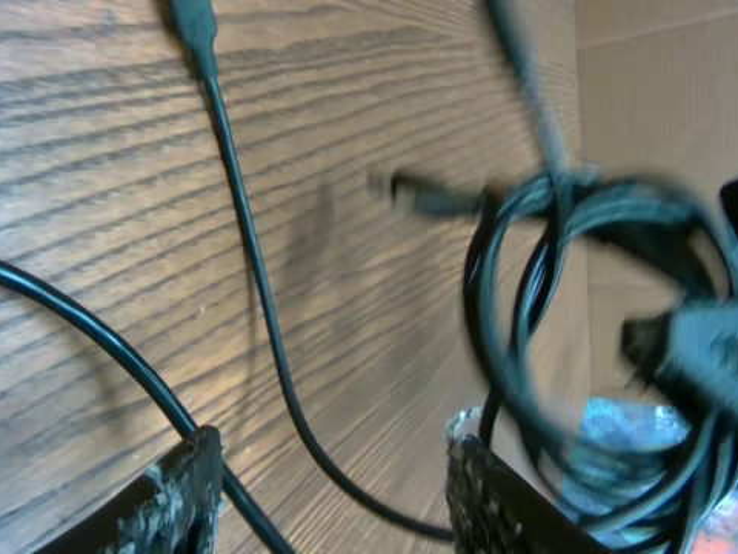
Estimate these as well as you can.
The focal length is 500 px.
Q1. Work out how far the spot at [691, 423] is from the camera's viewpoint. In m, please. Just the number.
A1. 0.160

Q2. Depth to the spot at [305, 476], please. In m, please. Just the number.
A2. 0.207

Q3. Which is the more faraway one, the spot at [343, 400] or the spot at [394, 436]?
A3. spot at [394, 436]

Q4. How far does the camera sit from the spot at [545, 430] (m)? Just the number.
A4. 0.148

